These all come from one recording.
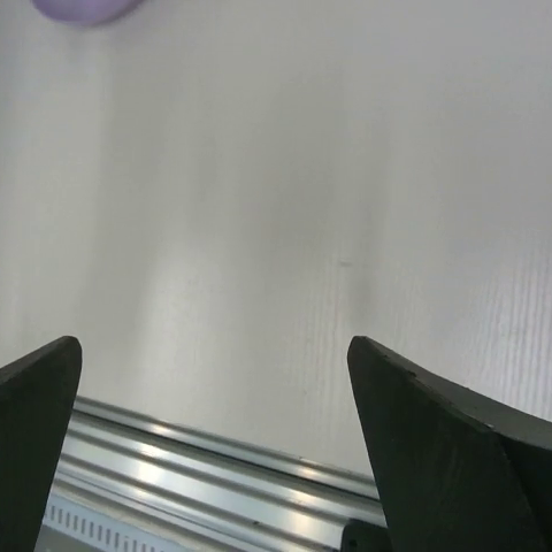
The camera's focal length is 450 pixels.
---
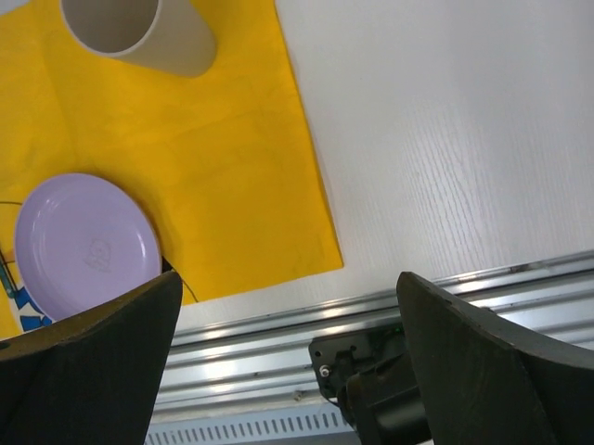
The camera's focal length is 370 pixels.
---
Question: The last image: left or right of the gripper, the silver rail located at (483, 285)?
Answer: Looks like right.

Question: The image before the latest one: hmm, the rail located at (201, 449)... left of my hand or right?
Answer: Left.

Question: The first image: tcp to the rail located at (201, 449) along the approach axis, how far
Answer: Still 2.9 in.

